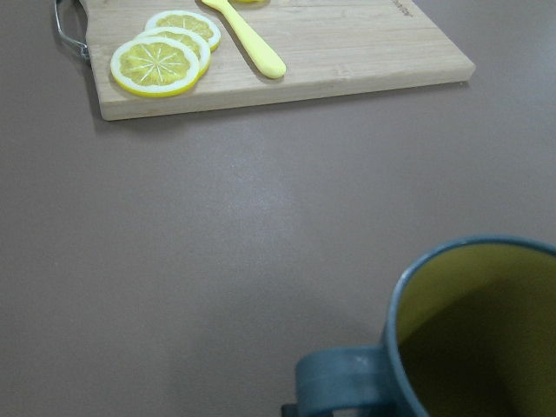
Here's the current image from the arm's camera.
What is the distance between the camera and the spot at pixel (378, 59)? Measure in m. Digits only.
0.35

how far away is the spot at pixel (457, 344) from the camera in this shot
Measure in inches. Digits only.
7

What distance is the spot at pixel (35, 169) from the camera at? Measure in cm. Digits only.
24

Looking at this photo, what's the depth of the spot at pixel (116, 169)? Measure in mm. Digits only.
250

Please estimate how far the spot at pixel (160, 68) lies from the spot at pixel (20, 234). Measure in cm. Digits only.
14

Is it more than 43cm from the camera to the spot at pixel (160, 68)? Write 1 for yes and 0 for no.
0

